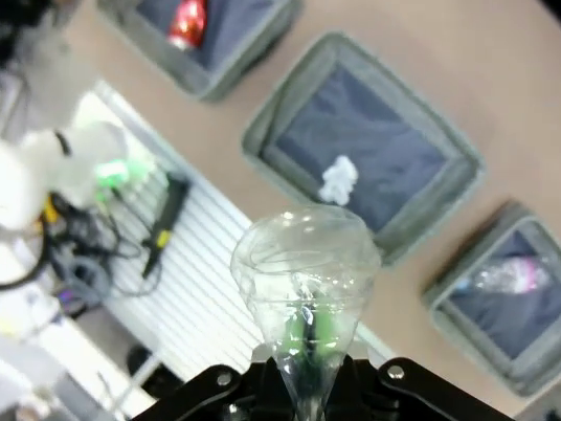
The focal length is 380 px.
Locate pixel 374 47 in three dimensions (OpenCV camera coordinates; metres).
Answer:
(0.138, -0.243, 0.525)

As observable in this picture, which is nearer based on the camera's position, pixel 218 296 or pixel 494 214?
pixel 494 214

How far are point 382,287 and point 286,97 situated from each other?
334 mm

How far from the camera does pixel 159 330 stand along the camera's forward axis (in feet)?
2.963

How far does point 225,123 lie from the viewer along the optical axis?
1.974 feet

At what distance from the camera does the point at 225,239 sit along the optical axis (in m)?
0.801

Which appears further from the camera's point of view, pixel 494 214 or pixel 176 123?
pixel 176 123

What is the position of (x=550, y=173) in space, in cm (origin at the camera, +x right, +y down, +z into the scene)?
(42.4, -6.2, 49.8)

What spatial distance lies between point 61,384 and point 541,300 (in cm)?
118.8

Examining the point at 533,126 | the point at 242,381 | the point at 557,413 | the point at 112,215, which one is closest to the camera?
the point at 242,381

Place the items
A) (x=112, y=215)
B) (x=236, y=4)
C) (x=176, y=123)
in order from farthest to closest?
(x=112, y=215)
(x=176, y=123)
(x=236, y=4)

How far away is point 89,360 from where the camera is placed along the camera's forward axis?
84.8cm

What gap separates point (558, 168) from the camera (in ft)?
1.615

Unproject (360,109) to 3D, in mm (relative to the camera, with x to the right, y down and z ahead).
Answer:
(117, -149, 543)

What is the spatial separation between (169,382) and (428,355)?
2.229 ft

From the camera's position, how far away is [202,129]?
2.010ft

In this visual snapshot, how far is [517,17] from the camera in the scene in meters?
0.458

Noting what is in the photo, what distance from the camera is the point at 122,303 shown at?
908 millimetres

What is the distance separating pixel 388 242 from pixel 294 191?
16.7cm

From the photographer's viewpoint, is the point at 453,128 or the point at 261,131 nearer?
the point at 453,128

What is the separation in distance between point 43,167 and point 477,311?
30.39 inches

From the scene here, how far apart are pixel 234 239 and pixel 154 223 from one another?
18.0 centimetres

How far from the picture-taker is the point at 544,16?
1.456ft
